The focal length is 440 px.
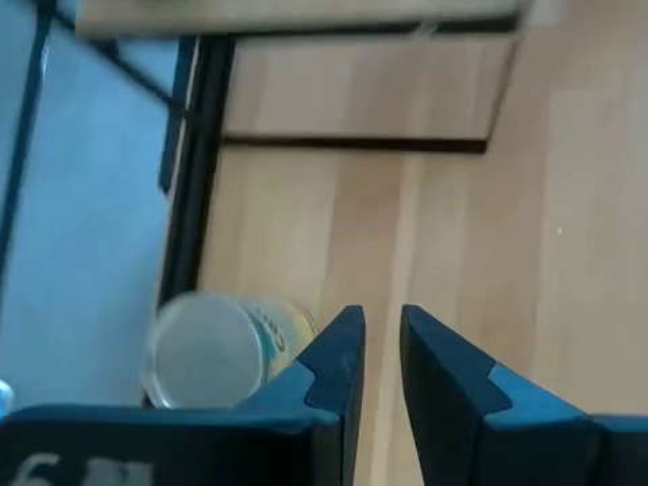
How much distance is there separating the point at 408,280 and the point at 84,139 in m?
1.490

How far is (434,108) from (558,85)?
83 mm

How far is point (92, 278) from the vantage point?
137.7cm

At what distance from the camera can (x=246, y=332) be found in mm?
221

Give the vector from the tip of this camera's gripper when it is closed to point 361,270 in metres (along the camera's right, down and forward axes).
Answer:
(0.012, -0.001, 0.197)

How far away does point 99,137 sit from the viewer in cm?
144.9

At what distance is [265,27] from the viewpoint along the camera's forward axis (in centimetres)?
18.1

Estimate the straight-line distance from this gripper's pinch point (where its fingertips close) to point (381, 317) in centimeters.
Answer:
19.3

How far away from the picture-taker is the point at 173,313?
0.234 m

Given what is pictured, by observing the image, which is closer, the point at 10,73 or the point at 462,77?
the point at 462,77

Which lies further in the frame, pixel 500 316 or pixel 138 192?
pixel 138 192

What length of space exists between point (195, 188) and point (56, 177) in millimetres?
1399

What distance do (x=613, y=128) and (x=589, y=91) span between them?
30 mm

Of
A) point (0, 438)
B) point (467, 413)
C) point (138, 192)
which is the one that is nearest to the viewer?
point (0, 438)

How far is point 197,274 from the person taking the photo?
338 mm

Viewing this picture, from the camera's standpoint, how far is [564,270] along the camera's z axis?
271 mm

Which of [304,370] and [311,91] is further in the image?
[311,91]

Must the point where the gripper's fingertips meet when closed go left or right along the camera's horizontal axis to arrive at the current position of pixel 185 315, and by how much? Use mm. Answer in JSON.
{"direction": "left", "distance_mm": 86}

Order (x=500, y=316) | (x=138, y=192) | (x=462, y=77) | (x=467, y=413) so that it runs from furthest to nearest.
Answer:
(x=138, y=192) → (x=462, y=77) → (x=500, y=316) → (x=467, y=413)

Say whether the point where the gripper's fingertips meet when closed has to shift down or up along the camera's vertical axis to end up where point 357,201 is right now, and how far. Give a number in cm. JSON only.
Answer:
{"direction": "up", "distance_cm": 5.0}

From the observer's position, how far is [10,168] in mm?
1538

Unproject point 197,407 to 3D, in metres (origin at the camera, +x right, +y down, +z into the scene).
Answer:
(-0.064, 0.083, 0.223)

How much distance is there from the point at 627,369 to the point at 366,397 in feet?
0.529

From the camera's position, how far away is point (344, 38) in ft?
0.585

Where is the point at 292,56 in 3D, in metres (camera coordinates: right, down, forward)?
(-0.025, -0.147, 0.345)

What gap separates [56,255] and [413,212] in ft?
4.784

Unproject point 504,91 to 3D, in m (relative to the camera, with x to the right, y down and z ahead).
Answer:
(0.125, -0.105, 0.298)
